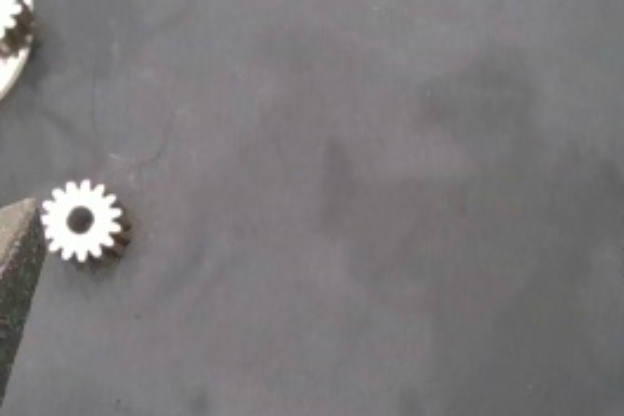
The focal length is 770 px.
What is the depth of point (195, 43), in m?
0.432
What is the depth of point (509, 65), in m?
0.422
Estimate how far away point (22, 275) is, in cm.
11.5
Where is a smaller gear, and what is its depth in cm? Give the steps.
Location: (83, 221)
Edge pixels: (75, 184), (95, 262)
Span in pixels = √((95 - 75)² + (262 - 184)²) = 81 px
Real span ≈ 4.2 cm
Distance from the camera = focal length · real span / span in pixels = 770 · 4.2 / 81 = 39.9 cm
